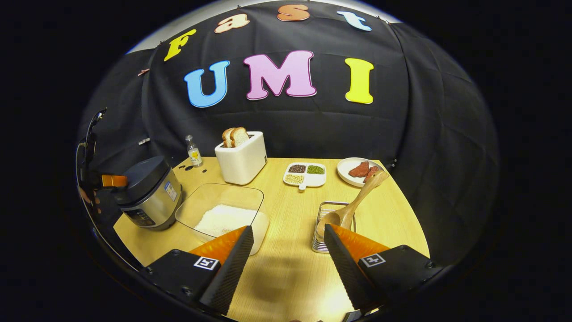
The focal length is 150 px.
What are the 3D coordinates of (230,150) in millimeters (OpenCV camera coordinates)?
(-188, -54, 447)

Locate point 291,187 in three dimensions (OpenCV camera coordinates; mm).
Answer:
(15, 87, 484)

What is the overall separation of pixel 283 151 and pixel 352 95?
0.51m

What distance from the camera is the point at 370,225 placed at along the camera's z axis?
0.977 feet

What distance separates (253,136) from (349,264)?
1.850 feet

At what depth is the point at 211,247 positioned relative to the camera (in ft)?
0.28

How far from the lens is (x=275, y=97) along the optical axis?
2.104ft

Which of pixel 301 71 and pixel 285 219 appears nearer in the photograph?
pixel 285 219

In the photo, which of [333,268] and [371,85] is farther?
[371,85]

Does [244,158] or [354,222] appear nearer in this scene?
[354,222]

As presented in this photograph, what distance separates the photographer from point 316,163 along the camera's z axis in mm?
595

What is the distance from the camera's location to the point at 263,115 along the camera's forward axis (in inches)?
27.17

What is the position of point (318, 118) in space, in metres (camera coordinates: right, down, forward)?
(0.161, -0.267, 0.679)

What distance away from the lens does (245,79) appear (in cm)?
59.4

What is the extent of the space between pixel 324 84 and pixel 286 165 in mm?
491

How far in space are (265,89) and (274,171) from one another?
0.47m

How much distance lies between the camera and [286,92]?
2.051ft

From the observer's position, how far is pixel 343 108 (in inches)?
25.29

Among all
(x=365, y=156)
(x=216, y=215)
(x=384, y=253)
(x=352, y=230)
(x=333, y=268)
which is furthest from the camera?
(x=365, y=156)

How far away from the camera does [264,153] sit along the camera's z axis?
2.078 feet

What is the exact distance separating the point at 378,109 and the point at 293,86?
1.580 feet

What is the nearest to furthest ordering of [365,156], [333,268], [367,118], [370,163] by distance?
[333,268]
[370,163]
[367,118]
[365,156]

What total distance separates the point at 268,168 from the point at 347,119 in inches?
19.34
